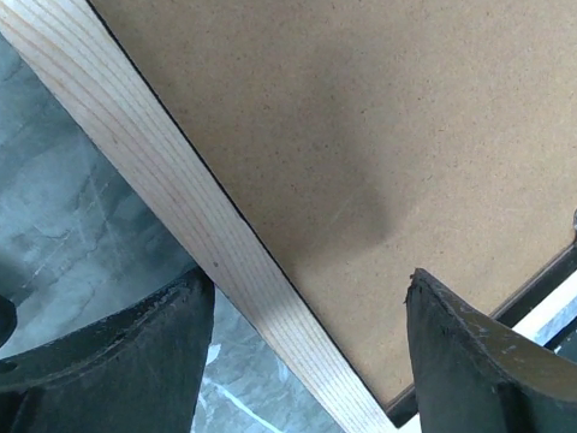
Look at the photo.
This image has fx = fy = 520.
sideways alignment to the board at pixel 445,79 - Right: 4 cm
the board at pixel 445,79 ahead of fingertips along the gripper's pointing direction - 5 cm
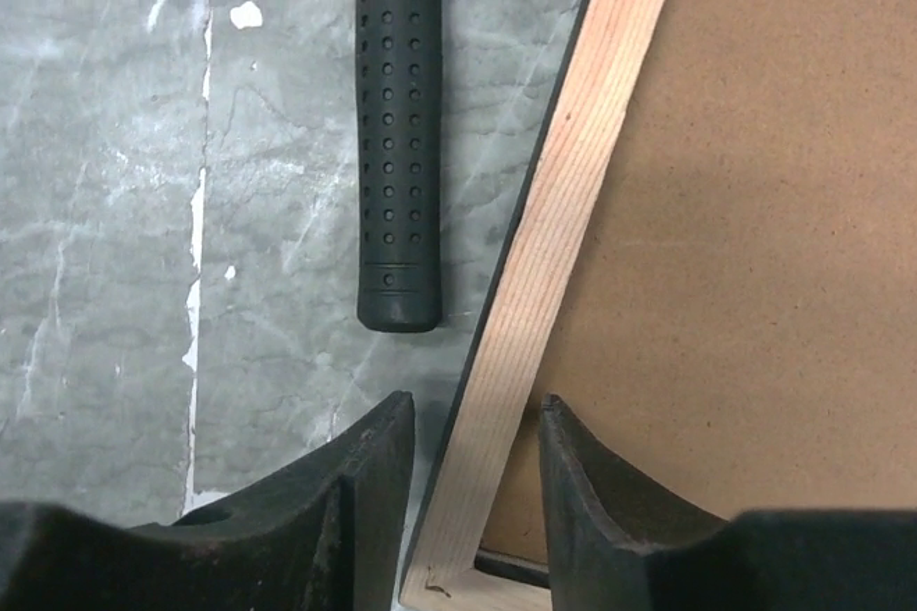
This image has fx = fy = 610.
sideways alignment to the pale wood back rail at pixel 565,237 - Right: 2 cm
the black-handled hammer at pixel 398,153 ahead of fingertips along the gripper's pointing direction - 4 cm
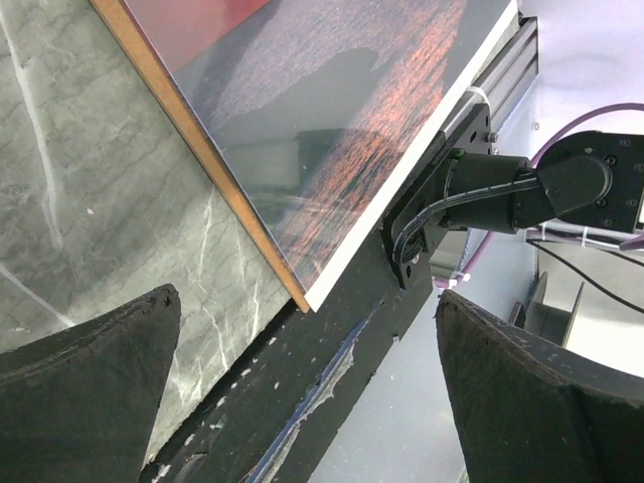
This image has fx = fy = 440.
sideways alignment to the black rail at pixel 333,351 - Right: 1 cm
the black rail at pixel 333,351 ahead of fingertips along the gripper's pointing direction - 5 cm
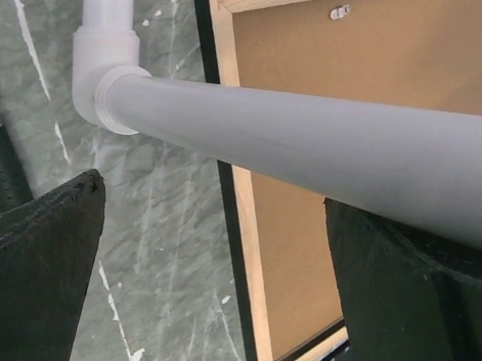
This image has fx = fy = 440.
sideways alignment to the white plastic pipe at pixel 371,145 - Right: 4 cm
